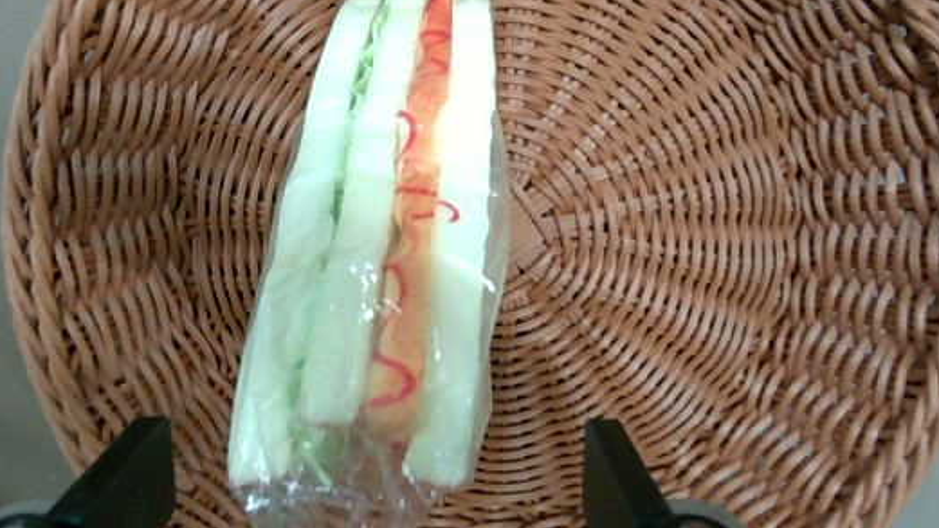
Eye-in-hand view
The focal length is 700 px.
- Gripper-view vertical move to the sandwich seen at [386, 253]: Up.
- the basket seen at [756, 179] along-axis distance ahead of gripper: 8.5 centimetres.
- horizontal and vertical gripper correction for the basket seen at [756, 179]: 12.3 centimetres right, 4.8 centimetres up.
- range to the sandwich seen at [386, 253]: 15.7 centimetres.
